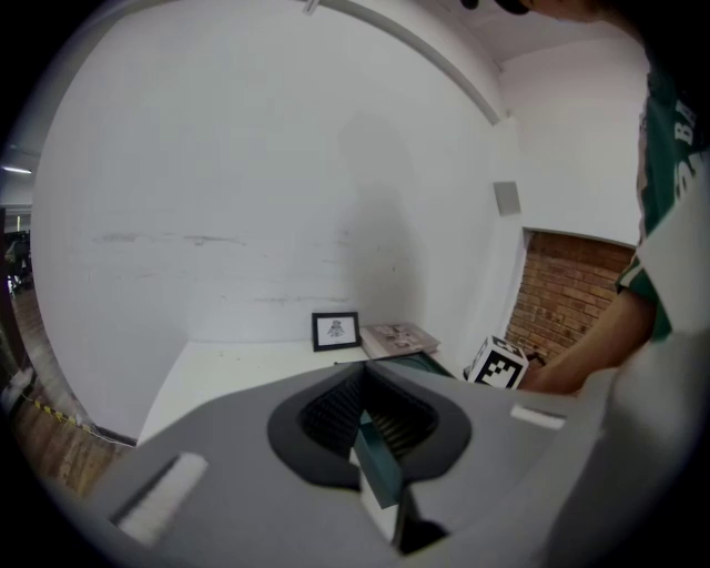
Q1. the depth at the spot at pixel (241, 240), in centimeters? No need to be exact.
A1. about 36 centimeters

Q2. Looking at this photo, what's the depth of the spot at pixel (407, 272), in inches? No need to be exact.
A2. about 24 inches

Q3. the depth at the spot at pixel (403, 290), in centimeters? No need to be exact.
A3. about 63 centimeters

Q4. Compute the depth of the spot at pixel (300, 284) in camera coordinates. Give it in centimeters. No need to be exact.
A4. about 46 centimeters

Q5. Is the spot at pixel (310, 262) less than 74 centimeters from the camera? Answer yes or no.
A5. yes

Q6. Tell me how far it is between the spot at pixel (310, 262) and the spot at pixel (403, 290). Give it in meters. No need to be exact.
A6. about 0.36 meters

